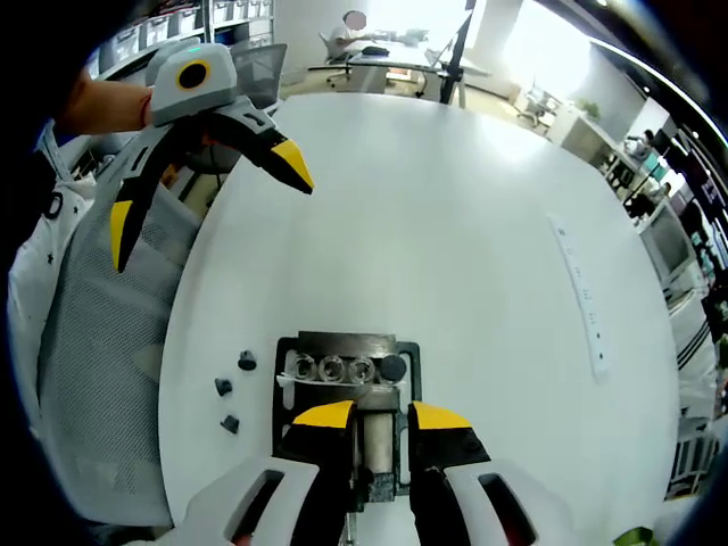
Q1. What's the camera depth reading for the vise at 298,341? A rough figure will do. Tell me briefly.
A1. 7 inches or so.

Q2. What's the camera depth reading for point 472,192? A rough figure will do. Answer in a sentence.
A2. Point 472,192 sits about 14 inches away.

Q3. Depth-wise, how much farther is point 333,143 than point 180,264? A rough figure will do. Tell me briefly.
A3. Something like 5 inches.

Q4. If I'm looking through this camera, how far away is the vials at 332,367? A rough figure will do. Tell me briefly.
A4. Roughly 7 inches.

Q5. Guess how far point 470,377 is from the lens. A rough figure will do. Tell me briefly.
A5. About 9 inches.

